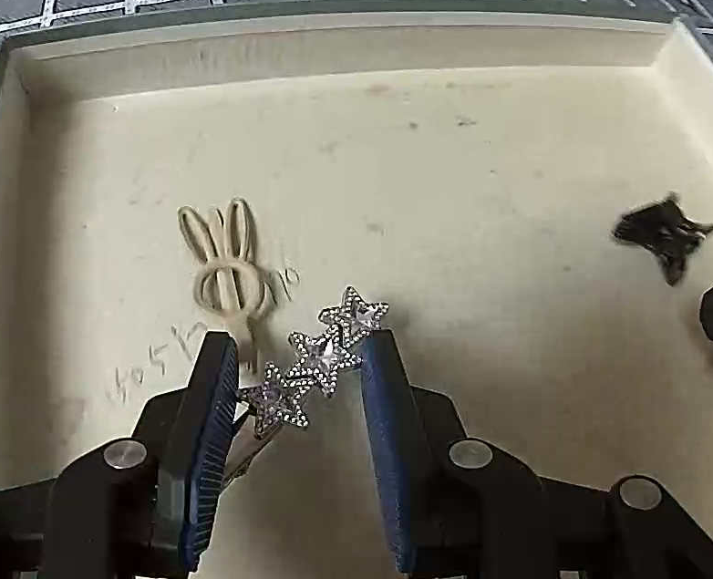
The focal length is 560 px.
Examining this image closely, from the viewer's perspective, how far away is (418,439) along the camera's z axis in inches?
3.62

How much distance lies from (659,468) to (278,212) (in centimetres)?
14.5

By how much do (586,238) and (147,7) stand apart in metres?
0.205

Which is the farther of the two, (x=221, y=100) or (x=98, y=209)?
(x=221, y=100)

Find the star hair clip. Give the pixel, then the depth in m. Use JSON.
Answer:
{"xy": [317, 364], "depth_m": 0.137}

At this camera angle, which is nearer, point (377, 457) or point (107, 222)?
point (377, 457)

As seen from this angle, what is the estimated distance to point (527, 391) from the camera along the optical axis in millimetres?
157

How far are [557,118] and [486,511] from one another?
179 millimetres

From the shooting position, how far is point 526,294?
0.171 meters

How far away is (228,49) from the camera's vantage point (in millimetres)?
177

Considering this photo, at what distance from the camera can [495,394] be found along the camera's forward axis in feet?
0.510

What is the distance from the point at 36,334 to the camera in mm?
138

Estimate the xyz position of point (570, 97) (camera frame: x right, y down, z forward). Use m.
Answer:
(0.093, -0.079, 0.218)

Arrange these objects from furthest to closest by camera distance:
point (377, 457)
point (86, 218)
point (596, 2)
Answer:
point (596, 2) > point (86, 218) > point (377, 457)

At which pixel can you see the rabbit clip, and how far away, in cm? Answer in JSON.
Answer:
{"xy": [224, 269], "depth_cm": 15.8}

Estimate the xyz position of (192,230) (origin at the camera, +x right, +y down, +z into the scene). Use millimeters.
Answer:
(-49, -17, 162)

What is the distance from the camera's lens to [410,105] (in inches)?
7.82

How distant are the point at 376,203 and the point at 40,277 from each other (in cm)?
10.6

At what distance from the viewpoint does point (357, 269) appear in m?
0.166
